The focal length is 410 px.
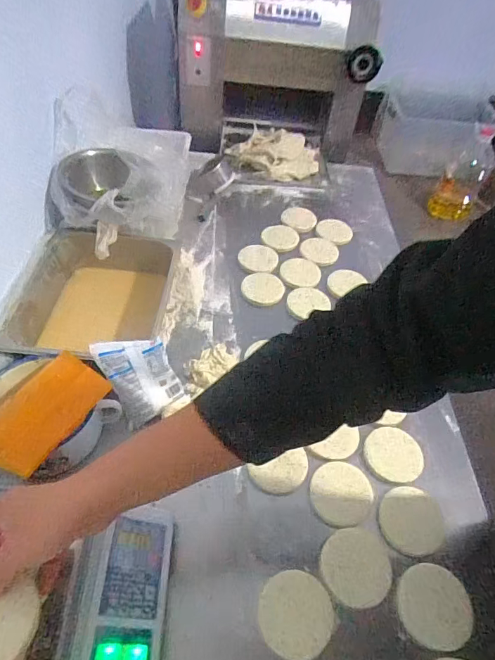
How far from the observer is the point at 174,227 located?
1002 millimetres

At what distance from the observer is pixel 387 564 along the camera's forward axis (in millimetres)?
593

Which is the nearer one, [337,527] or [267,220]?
[337,527]

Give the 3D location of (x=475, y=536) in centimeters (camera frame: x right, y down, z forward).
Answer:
(34.2, 30.9, 60.8)

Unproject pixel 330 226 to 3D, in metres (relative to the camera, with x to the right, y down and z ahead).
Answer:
(0.229, -0.288, 1.126)

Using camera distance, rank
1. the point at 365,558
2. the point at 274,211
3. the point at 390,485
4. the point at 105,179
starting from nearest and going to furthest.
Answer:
the point at 365,558, the point at 390,485, the point at 105,179, the point at 274,211

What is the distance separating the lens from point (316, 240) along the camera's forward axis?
106.9 cm

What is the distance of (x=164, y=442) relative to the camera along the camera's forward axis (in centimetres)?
38.2

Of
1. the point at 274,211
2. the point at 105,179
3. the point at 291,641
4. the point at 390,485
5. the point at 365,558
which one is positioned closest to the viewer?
the point at 291,641

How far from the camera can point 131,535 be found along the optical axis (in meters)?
0.527

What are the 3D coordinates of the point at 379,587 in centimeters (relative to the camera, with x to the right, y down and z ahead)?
(18.7, 36.6, 57.7)

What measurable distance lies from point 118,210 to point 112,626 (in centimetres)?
69.4

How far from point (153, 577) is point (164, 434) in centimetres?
26.3

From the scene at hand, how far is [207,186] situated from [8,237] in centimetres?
54.2

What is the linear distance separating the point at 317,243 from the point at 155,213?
42.0 centimetres

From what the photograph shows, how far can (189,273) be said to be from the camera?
0.968 metres

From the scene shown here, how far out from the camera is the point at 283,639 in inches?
20.89

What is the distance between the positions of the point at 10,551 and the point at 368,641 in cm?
46.9

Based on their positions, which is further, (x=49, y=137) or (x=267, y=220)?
(x=267, y=220)

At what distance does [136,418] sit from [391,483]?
0.438 metres

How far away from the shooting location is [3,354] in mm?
665

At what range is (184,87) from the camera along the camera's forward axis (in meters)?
1.066

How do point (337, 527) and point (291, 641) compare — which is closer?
point (291, 641)
